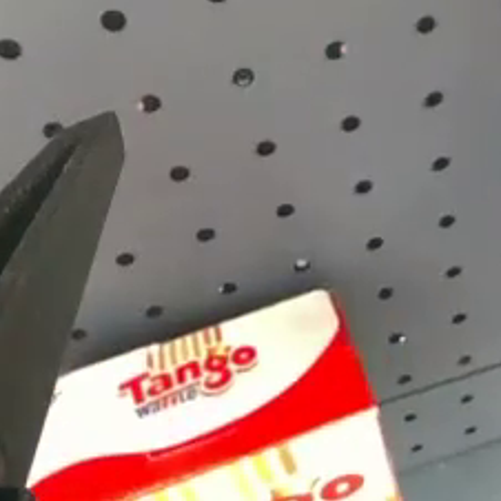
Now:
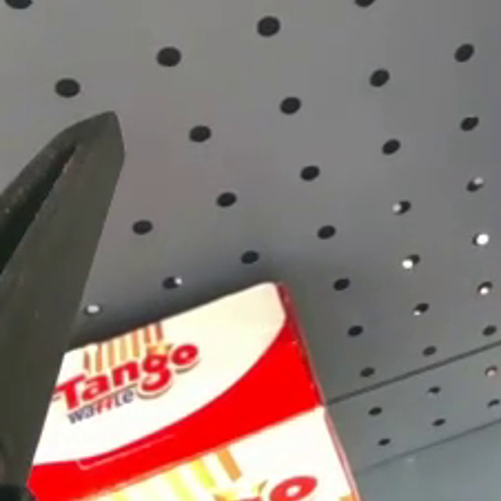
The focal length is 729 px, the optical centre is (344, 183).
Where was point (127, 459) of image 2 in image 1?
[191, 453]
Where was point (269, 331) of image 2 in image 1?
[324, 335]
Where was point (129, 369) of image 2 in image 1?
[191, 368]
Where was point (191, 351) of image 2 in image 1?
[250, 352]
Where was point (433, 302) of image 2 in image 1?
[470, 313]
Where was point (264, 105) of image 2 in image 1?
[325, 123]
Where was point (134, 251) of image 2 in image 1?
[195, 258]
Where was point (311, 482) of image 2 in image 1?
[359, 480]
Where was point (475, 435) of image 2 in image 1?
out of view
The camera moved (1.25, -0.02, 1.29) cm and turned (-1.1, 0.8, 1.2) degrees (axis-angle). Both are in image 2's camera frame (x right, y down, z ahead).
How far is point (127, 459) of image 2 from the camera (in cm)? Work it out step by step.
Same point in image 1: (191, 453)
Lens distortion: small
Without the rotation = (191, 453) rotated by (1.1, -0.8, -1.2) degrees = (187, 441)
Disparity in x = 187 - 127 = 60 px
Pixels from centre = 187 - 344 = -157 px
Depth = (focal length * move right - pixels from centre * move ahead) / disparity = (729 * 1.25 - (-157) * 1.29) / 60 = (911.25 - (-202.53)) / 60 = 1113.78 / 60 = 18.6 cm
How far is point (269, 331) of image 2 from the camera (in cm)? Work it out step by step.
Same point in image 1: (324, 335)
Lens distortion: small
Without the rotation = (324, 335) rotated by (1.1, -0.8, -1.2) degrees = (317, 321)
Disparity in x = 317 - 269 = 48 px
Pixels from centre = 317 - 344 = -27 px
Depth = (focal length * move right - pixels from centre * move ahead) / disparity = (729 * 1.25 - (-27) * 1.29) / 48 = (911.25 - (-34.83)) / 48 = 946.08 / 48 = 19.7 cm
